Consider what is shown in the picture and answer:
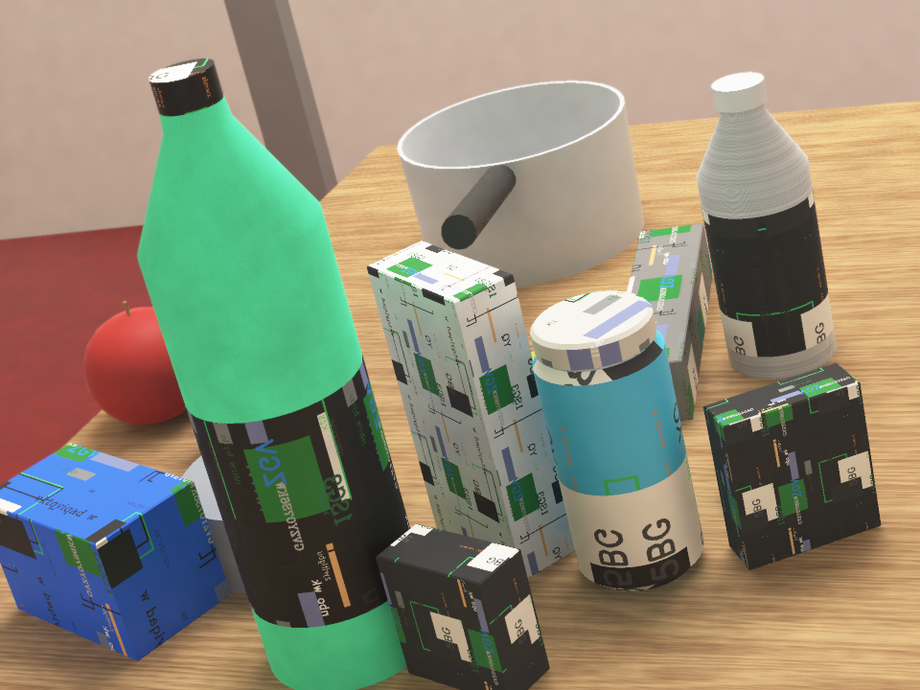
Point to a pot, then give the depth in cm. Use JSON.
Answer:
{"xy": [542, 193], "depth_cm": 126.4}

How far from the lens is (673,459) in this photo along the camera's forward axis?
0.892m

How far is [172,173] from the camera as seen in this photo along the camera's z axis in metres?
0.806

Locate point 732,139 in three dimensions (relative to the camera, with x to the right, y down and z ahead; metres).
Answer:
(0.156, -0.118, 1.039)

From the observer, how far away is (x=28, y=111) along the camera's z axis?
4354 millimetres

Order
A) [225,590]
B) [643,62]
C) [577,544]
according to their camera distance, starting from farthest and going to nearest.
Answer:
[643,62] > [225,590] > [577,544]

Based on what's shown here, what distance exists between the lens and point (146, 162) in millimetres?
4326

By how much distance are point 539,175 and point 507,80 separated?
8.984ft

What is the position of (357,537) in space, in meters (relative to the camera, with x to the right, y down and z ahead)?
(-0.049, 0.092, 0.867)

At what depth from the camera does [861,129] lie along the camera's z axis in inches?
56.03

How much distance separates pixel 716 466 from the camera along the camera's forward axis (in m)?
0.910

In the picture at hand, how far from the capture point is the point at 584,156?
126.7 cm

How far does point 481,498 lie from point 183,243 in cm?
23.5

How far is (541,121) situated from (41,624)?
59.2 cm

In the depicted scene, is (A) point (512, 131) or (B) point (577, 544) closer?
(B) point (577, 544)

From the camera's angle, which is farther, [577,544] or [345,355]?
[577,544]

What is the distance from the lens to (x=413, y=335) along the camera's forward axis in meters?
0.936

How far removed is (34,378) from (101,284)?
460mm
